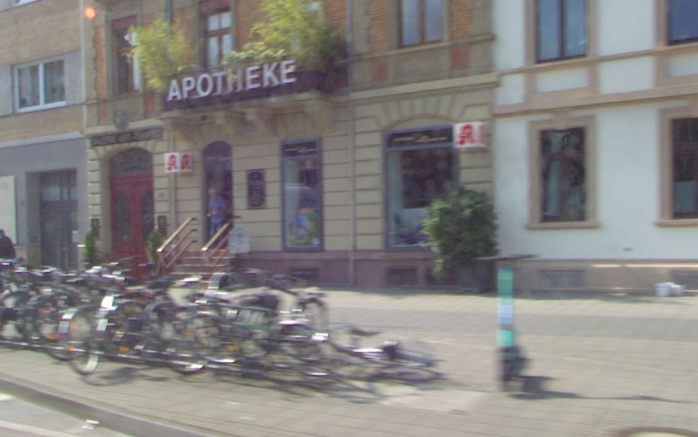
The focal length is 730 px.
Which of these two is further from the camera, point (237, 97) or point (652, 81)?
point (237, 97)

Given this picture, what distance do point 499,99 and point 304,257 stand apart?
238 inches

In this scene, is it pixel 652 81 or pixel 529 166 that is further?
pixel 529 166

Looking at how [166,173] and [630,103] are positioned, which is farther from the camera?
[166,173]

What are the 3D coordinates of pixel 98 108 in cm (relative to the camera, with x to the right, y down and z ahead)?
(-767, -322, 2223)

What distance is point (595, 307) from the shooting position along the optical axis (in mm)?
13388

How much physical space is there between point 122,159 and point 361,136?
8.50 m

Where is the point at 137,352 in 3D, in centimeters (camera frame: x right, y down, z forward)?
(-240, 147, 819)

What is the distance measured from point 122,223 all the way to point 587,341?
52.8 ft

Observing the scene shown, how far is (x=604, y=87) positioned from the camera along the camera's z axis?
1527 cm

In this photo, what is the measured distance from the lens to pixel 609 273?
15.1 metres

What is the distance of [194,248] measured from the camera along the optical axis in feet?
66.9

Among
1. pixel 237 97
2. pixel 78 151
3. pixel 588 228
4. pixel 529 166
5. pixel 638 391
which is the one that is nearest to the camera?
pixel 638 391

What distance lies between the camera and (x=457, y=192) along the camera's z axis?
16.6 meters

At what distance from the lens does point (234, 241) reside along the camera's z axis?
1983 cm

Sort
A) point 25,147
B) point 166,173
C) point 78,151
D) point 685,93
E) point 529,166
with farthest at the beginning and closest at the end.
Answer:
point 25,147, point 78,151, point 166,173, point 529,166, point 685,93

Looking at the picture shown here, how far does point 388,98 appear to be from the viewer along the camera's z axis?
57.2ft

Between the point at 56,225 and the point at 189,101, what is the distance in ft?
24.3

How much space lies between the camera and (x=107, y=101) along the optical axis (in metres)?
22.0

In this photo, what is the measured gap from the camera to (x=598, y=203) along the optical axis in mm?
15319

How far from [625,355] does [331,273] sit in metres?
10.1

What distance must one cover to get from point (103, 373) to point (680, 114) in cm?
1186

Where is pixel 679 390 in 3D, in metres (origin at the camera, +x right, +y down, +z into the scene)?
(3.08, 1.54, 6.91)
